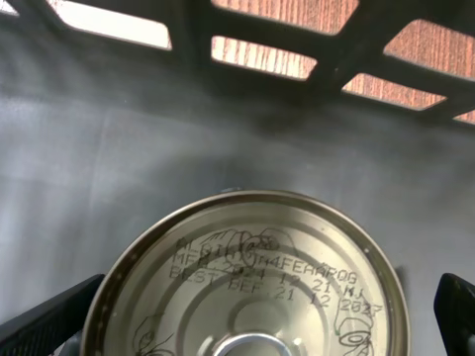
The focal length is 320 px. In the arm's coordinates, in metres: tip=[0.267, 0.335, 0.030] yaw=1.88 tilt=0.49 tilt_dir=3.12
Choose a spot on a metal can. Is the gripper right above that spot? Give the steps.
Metal can: at (256, 276)
Spot straight below the gripper: (272, 292)
Error right in the image ≈ -0.006 m
Error up in the image ≈ 0.009 m
Image right, in the arm's axes = (cos(yaw), sin(yaw)) = (cos(1.88), sin(1.88)) = (-0.304, 0.953)
Image up, in the arm's axes = (-sin(yaw), cos(yaw)) = (-0.953, -0.304)
Move = error right × image right + error up × image up = -0.006 × (-0.304, 0.953) + 0.009 × (-0.953, -0.304) = (-0.007, -0.008) m
Target = tip + move = (0.267, 0.335) + (-0.007, -0.008) = (0.260, 0.327) m
Length of the move = √((-0.007)² + (-0.008)²) = 0.011 m
Lined up (within 0.02 m)? 0.011 < 0.02, so yes
